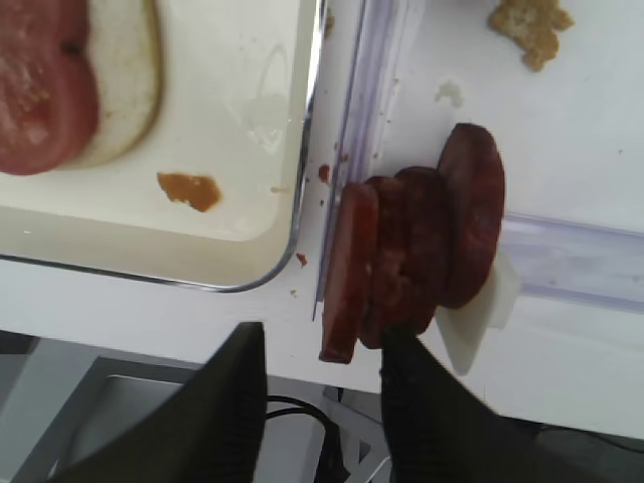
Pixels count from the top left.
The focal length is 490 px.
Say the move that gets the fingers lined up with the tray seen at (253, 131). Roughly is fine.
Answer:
Left: 27 mm; up: 39 mm
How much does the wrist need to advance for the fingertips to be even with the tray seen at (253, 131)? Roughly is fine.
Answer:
90 mm
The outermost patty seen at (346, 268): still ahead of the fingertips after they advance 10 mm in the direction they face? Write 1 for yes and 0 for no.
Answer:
1
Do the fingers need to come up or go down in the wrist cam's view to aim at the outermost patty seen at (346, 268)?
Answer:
Up
